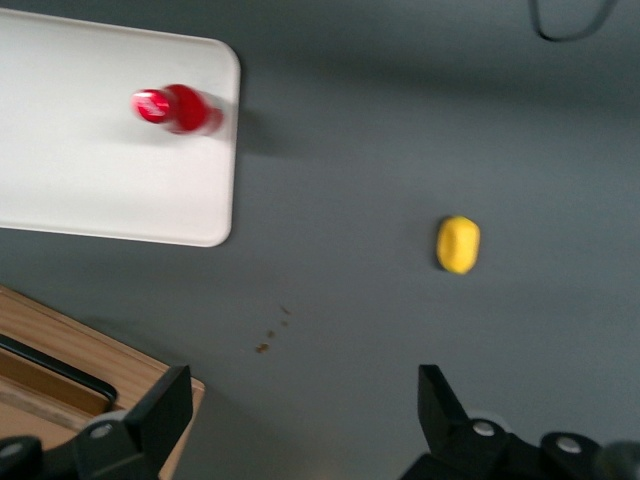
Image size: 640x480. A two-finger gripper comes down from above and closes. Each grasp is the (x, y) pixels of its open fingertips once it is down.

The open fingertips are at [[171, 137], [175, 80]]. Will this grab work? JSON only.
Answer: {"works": true}

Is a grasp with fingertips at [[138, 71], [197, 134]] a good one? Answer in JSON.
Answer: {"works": true}

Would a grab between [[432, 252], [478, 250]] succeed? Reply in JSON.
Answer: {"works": true}

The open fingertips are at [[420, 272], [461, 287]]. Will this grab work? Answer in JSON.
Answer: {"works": false, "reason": "misses"}

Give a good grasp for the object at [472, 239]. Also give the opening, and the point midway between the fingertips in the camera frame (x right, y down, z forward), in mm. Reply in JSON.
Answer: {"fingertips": [[429, 237], [482, 246]], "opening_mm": 81, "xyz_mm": [189, 2, 552]}

